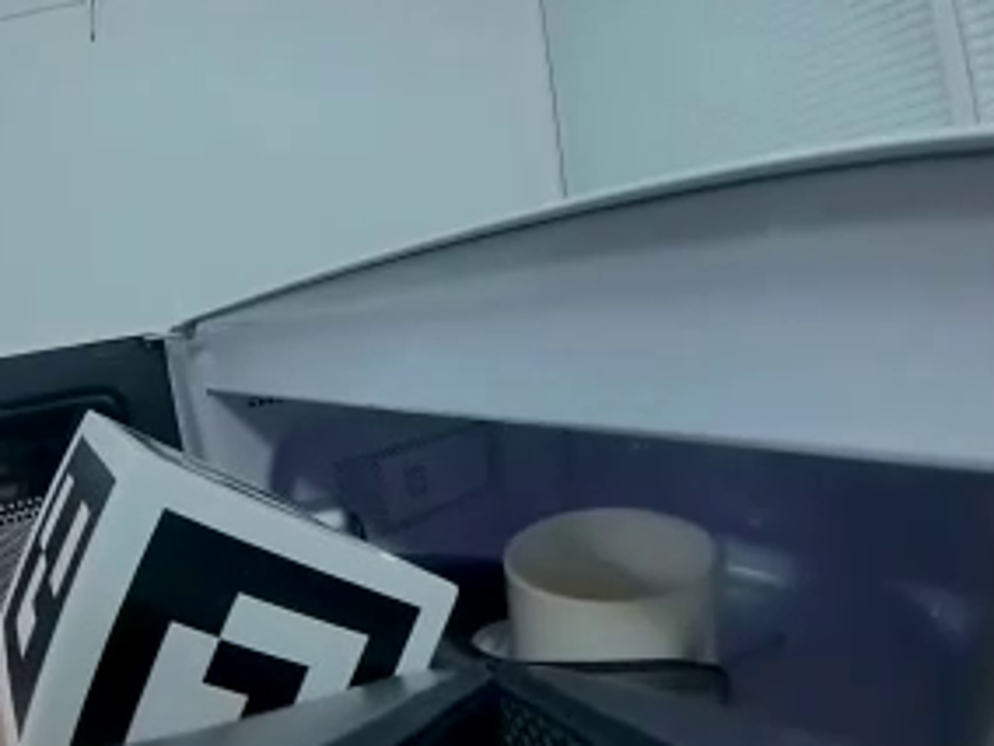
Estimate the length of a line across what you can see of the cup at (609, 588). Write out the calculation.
True size ≈ 7.5 cm
Edge pixels: (509, 588), (715, 588)
Size in pixels = 715 - 509 = 206 px
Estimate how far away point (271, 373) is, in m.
0.159
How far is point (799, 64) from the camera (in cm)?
75.8
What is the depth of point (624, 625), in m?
0.167
